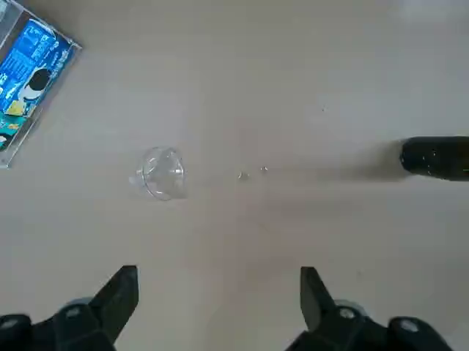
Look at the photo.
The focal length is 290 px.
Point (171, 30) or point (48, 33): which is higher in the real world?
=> Point (48, 33).
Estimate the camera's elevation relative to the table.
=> 632 mm.
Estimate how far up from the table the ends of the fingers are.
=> 484 mm.
